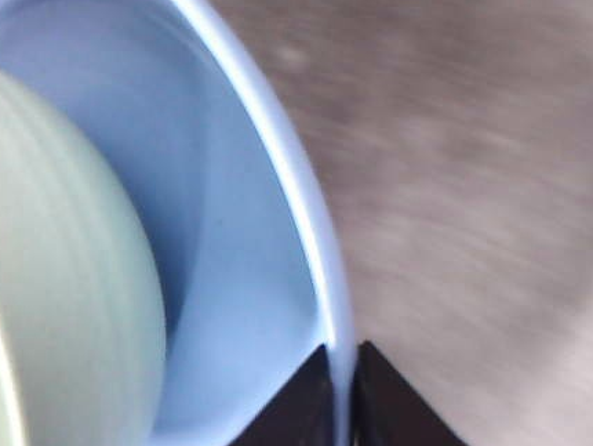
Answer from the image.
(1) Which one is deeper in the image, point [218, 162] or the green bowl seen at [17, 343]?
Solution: point [218, 162]
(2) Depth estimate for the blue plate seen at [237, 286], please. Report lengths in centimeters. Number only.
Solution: 15.4
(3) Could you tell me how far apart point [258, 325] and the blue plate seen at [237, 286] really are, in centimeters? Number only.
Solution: 1.1
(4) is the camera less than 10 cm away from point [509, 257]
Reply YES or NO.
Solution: NO.
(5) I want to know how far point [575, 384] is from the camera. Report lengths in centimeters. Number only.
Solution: 16.5
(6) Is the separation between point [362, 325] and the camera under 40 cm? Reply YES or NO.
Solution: YES.
